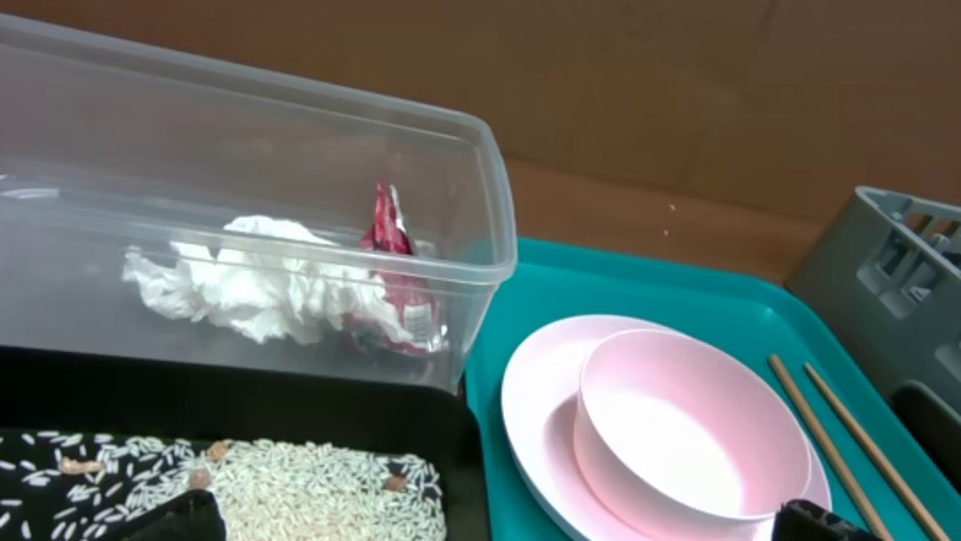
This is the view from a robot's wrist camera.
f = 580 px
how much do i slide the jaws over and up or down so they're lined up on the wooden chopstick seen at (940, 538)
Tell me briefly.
25.3cm to the right and 18.4cm down, roughly.
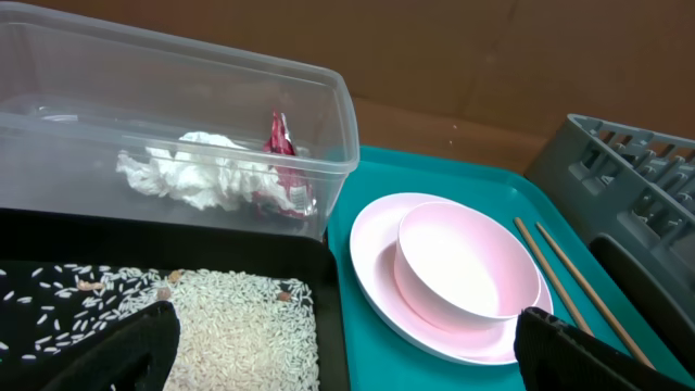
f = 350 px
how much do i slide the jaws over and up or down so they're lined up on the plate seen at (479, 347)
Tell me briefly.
10.2cm to the right and 15.3cm down, roughly.
